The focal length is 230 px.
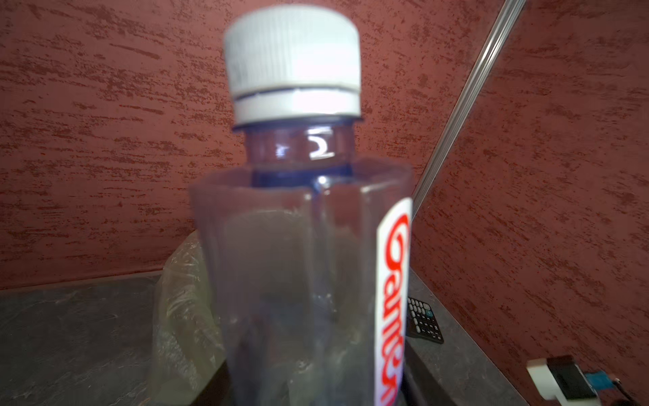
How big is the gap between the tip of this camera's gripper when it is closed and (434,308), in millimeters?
778

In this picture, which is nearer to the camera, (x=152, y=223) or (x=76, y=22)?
(x=76, y=22)

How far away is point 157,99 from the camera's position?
0.416 meters

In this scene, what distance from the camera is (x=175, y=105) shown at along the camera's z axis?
431mm

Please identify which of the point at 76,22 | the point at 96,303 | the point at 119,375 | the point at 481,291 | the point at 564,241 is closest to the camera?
the point at 76,22

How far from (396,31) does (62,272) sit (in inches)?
36.13

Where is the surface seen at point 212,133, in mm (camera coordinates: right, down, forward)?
(-232, -134, 481)

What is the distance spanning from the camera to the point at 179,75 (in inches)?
16.10

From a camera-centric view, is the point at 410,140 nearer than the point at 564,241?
No

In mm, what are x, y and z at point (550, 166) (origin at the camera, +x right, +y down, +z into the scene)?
(568, -81, 565)

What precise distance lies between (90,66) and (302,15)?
1.657ft

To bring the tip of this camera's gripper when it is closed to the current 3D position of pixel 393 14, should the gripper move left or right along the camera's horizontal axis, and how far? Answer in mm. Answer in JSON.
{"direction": "right", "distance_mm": 158}

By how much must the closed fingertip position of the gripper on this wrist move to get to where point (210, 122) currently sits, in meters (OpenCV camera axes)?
(-0.229, -0.203, 0.375)

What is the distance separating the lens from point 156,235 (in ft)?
1.818

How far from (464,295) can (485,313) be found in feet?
0.226

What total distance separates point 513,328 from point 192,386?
0.796 m

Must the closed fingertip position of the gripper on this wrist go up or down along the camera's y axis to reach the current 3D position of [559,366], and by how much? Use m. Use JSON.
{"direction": "down", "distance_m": 0.116}

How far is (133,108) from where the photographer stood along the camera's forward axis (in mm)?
410

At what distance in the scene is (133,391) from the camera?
394mm

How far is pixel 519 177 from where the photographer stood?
0.620 meters

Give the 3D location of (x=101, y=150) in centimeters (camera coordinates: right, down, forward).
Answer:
(-41.1, -8.9, 42.3)

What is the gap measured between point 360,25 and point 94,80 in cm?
49.5

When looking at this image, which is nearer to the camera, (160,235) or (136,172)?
(136,172)

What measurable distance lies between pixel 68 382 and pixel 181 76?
52.4 centimetres

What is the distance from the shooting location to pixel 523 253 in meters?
0.614

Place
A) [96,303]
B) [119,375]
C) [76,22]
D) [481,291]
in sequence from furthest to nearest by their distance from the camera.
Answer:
1. [481,291]
2. [96,303]
3. [119,375]
4. [76,22]

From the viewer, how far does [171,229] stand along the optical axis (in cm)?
56.3
